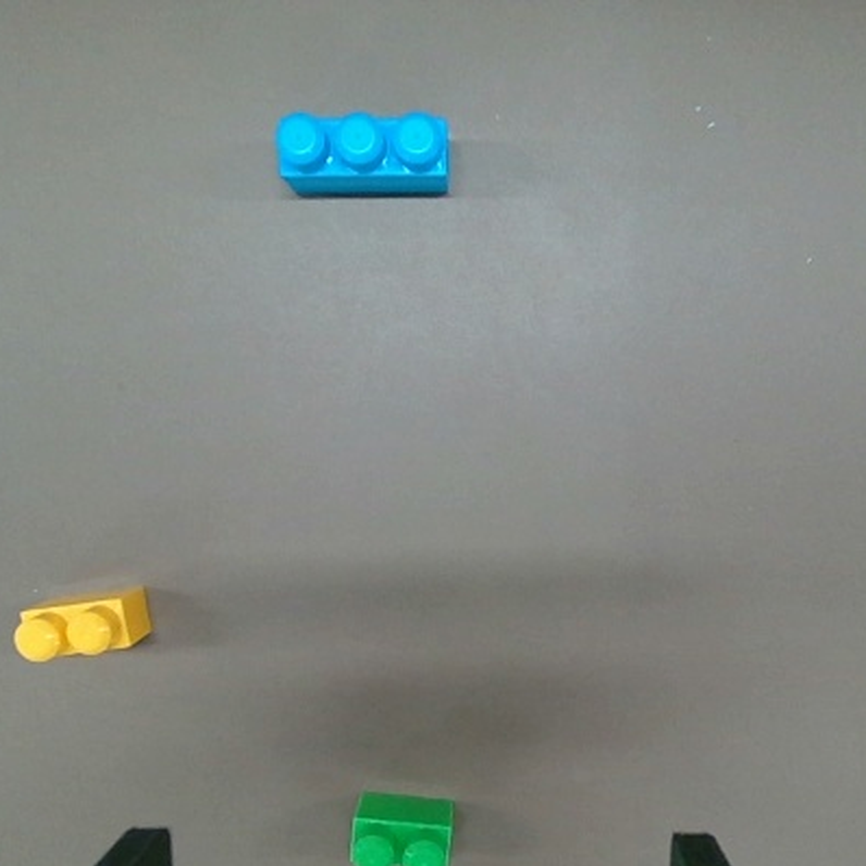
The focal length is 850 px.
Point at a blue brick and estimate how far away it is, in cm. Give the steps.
Pixel: (357, 153)
Edges: (279, 154), (447, 154)
Size in the image = 447 - 279 = 168 px
Real size: about 9.1 cm
Depth = focal length * real size / size in the image = 850 * 9.1 / 168 = 46.0 cm
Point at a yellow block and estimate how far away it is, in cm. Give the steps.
Pixel: (88, 625)
Edges: (77, 596), (86, 654)
Size in the image = sqrt((86 - 77)^2 + (654 - 596)^2) = 59 px
Real size: about 3.5 cm
Depth = focal length * real size / size in the image = 850 * 3.5 / 59 = 50.4 cm
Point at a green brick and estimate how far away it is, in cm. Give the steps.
Pixel: (397, 827)
Edges: (354, 831), (451, 840)
Size in the image = sqrt((451 - 354)^2 + (840 - 831)^2) = 97 px
Real size: about 6.2 cm
Depth = focal length * real size / size in the image = 850 * 6.2 / 97 = 54.3 cm
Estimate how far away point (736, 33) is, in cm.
49.8
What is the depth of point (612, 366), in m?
0.529
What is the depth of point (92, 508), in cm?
53.5
